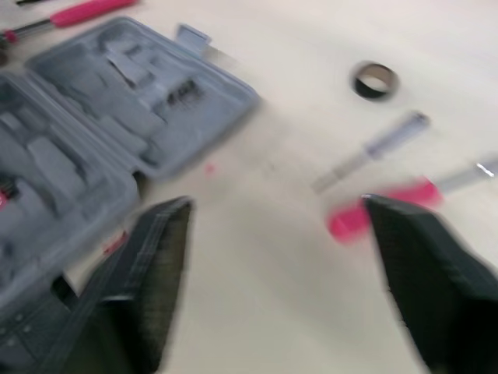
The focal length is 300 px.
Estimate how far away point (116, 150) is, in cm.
23.1
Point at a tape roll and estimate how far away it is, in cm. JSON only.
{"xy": [374, 81], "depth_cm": 29.6}
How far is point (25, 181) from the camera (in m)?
0.225
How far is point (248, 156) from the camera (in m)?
0.245
